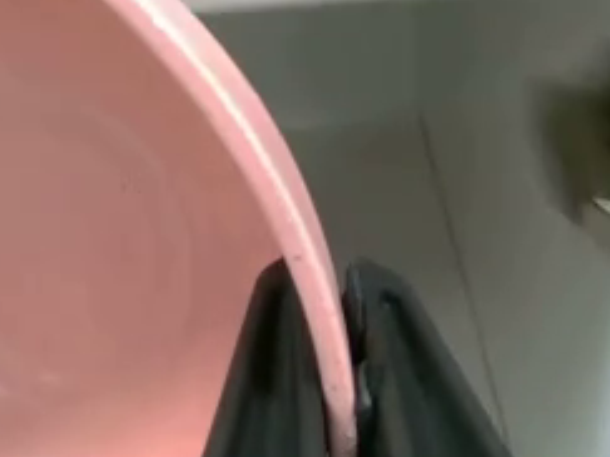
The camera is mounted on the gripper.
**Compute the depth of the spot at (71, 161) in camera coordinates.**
About 147 mm.

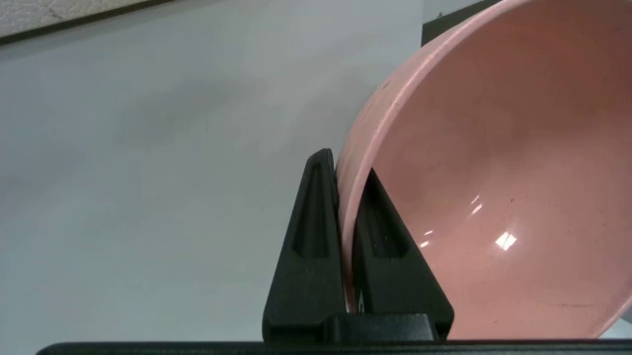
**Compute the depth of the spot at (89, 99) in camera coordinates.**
About 122 mm.

